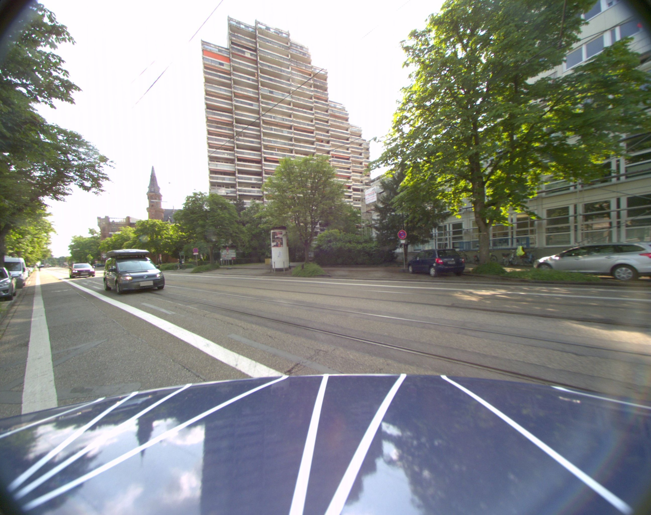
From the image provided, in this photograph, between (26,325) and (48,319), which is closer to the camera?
(26,325)

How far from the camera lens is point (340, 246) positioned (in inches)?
1001

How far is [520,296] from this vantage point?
7.68m

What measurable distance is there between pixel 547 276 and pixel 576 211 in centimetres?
1106

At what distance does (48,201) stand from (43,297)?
6.03 meters

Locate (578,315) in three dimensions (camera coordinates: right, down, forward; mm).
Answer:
(5701, 1263, 5172)

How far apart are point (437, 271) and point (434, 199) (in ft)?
18.0

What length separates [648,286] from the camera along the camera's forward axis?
7.55 meters

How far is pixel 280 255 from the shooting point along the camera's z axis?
2121cm

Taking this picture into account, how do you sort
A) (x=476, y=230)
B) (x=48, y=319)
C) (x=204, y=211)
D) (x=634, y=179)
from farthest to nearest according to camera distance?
1. (x=204, y=211)
2. (x=476, y=230)
3. (x=634, y=179)
4. (x=48, y=319)

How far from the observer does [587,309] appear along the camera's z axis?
18.6 feet

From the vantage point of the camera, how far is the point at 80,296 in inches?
492

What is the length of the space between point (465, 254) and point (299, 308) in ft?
63.2

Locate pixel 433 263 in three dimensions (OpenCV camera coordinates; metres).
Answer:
(5.47, 0.18, 11.68)

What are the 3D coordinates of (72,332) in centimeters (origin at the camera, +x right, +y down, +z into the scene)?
(-626, 178, 564)

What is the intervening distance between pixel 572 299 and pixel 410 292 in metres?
4.78

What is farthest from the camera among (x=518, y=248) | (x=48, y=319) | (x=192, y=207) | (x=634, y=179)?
(x=192, y=207)

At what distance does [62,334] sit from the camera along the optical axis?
219 inches

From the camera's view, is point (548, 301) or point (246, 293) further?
point (246, 293)

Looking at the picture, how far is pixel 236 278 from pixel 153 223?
39848 mm

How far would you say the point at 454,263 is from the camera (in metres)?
11.0

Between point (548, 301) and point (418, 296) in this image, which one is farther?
point (418, 296)

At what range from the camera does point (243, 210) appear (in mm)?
46452
